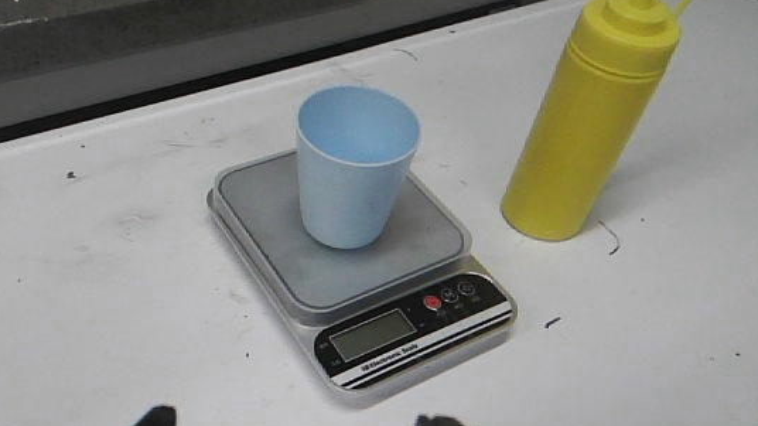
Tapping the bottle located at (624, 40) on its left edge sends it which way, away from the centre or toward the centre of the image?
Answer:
away from the centre
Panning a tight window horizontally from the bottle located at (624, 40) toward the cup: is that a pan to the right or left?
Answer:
left
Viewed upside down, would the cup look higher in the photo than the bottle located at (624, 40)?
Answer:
yes
